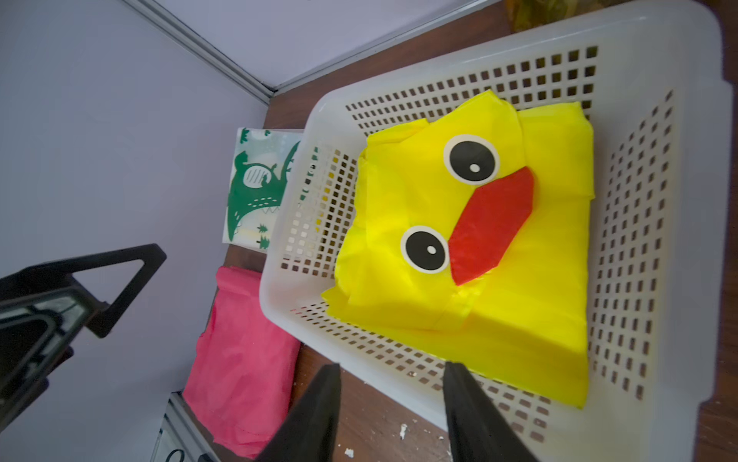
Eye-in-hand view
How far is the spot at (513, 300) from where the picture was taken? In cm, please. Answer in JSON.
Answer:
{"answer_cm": 21.9}
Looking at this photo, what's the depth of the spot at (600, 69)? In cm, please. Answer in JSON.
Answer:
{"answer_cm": 18.5}
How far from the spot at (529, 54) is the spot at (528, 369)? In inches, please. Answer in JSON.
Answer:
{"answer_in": 8.7}
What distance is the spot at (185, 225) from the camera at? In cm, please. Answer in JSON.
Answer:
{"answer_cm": 60.9}
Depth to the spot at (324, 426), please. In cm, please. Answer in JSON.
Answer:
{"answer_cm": 8.2}
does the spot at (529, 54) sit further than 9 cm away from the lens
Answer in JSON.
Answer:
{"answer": true}
